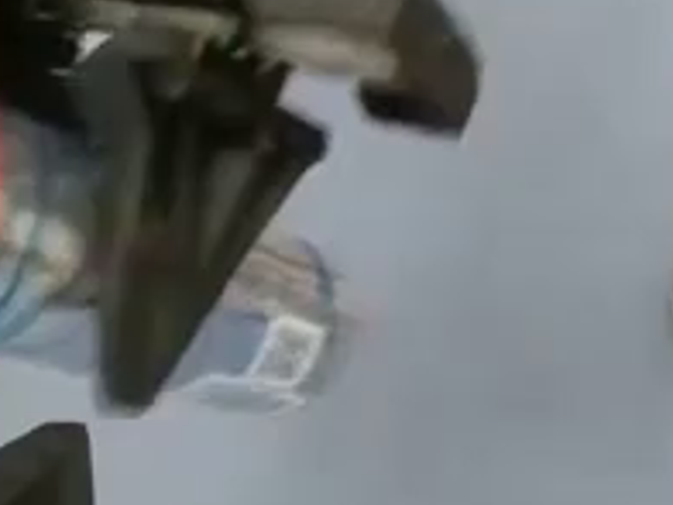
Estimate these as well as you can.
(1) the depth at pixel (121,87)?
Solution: About 22.7 centimeters
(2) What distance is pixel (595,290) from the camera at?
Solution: About 43.6 centimeters
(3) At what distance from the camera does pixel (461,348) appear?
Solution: About 42.9 centimeters
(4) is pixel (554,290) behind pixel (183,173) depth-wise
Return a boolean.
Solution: True
